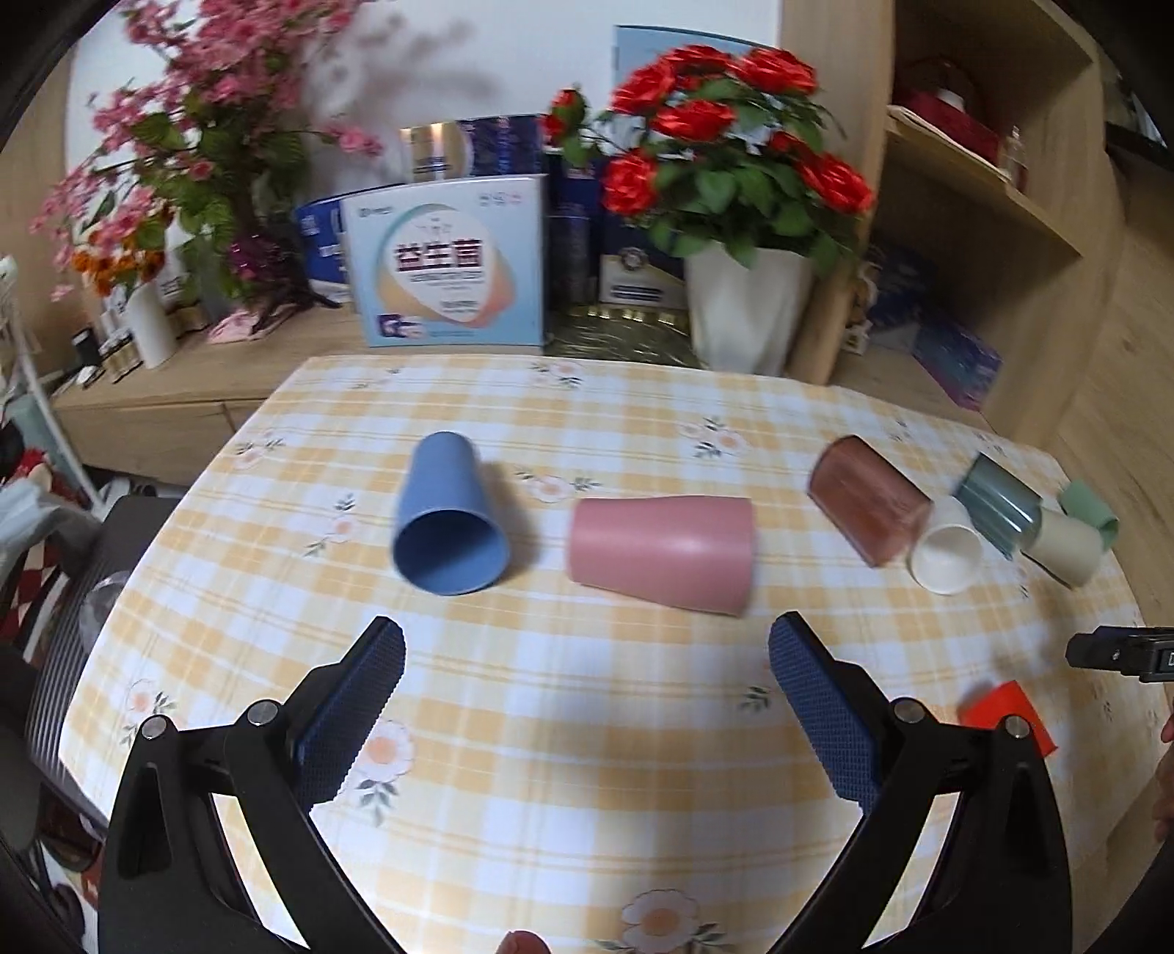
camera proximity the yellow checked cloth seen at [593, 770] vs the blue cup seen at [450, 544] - The yellow checked cloth
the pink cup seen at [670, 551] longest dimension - 104 millimeters
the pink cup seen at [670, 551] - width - 63 millimeters
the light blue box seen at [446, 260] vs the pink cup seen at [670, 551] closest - The pink cup
